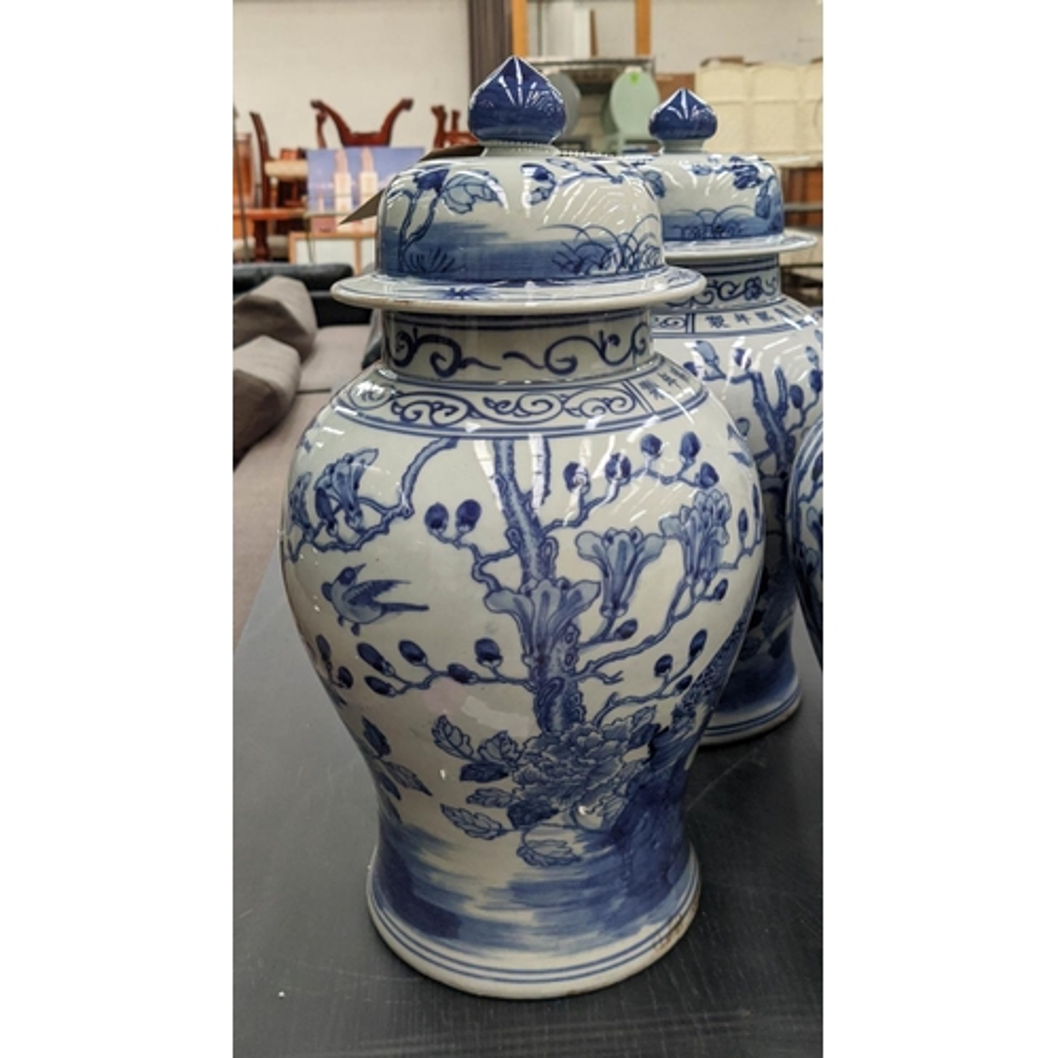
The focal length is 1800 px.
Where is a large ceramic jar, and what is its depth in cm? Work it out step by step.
Position in the image: (523, 561)
Edge pixels: (511, 60), (536, 993)
Span in the image = sqrt((536 - 511)^2 + (993 - 60)^2) = 933 px
Actual span: about 49.3 cm
Distance from the camera = focal length * actual span / span in the image = 1800 * 49.3 / 933 = 95.1 cm
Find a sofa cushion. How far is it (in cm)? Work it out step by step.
Position in the image: (261, 388)
Edge pixels: (238, 462), (274, 339)
Span in the image = sqrt((274 - 238)^2 + (462 - 339)^2) = 128 px
Actual span: about 18.1 cm
Distance from the camera = focal length * actual span / span in the image = 1800 * 18.1 / 128 = 254.5 cm
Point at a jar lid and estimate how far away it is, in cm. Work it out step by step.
Position in the image: (519, 223)
Edge pixels: (379, 223), (659, 219)
Span in the image = sqrt((659 - 379)^2 + (223 - 219)^2) = 280 px
Actual span: about 14.6 cm
Distance from the camera = focal length * actual span / span in the image = 1800 * 14.6 / 280 = 93.9 cm
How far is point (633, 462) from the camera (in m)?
0.931
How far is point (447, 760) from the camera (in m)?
0.968
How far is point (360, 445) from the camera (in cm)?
94.9
